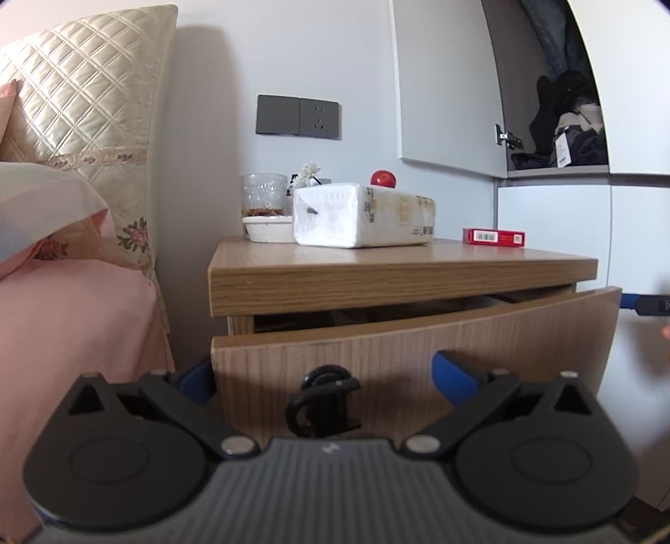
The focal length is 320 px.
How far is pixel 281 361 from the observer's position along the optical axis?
117 millimetres

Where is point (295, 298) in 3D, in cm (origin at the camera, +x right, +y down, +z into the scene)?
(-2.0, 1.3, 15.8)

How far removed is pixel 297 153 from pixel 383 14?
1.511 feet

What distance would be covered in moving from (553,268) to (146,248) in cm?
52.2

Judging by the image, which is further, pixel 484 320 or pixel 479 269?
pixel 479 269

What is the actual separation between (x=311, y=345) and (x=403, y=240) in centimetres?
20.3

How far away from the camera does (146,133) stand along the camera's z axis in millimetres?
389

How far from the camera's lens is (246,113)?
21.02 inches

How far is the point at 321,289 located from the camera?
16.2cm

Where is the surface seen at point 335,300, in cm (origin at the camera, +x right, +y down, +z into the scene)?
(0.0, 1.5, 16.5)

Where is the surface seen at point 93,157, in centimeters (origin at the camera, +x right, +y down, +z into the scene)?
(-34.9, -16.9, 33.4)

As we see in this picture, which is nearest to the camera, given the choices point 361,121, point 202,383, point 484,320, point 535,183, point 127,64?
point 202,383

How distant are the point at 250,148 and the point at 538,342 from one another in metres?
0.55

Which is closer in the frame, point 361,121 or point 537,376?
point 537,376

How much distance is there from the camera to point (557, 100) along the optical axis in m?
0.67

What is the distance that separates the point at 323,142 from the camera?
0.60 meters

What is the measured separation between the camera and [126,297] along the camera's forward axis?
269 mm

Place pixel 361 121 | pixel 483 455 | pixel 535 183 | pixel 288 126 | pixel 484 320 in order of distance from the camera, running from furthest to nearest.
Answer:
pixel 535 183 > pixel 361 121 > pixel 288 126 > pixel 484 320 > pixel 483 455

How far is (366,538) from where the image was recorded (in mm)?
35

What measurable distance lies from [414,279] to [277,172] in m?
0.47

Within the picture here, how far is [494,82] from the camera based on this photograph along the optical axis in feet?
2.27

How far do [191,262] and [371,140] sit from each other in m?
0.44

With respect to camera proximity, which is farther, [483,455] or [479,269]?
[479,269]
